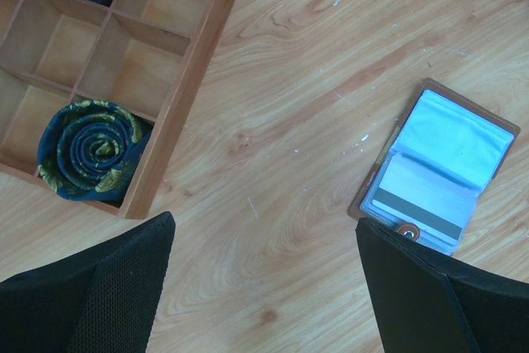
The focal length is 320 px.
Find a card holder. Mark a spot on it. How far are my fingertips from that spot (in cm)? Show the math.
Where the fingertips would meet: at (265, 219), depth ≈ 14.9 cm
Card holder: at (448, 145), depth ≈ 30.2 cm
Forward = object depth − fingertip depth = 30.2 − 14.9 = 15.3 cm
Right of the fingertips ≈ 17.4 cm
Down from the fingertips ≈ -5.2 cm
Distance = √(forward² + right² + down²) = √(15.3² + 17.4² + (-5.2)²) = 23.7 cm
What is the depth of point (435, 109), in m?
0.305
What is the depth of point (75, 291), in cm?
7.3
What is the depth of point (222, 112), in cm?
32.6
